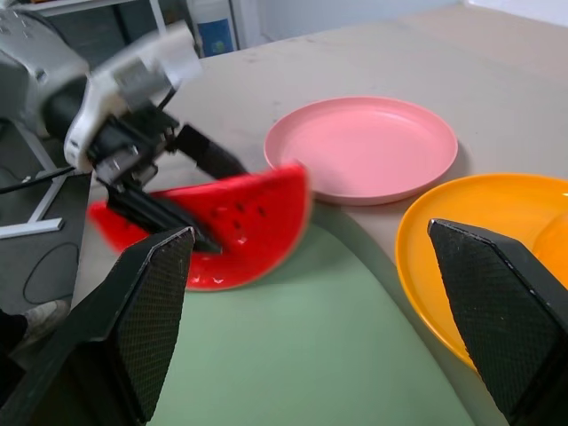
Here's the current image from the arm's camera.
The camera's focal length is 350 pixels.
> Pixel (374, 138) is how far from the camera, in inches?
The camera is 15.1 in from pixel (374, 138).
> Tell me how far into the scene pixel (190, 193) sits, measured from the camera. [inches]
Somewhere near 8.8 in.
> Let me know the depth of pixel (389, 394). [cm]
19.0 cm from the camera.
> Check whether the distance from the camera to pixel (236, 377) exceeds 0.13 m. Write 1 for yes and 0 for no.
1
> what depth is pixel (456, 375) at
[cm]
Roughly 19.3 cm.
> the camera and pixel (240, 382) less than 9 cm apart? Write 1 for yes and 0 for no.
0
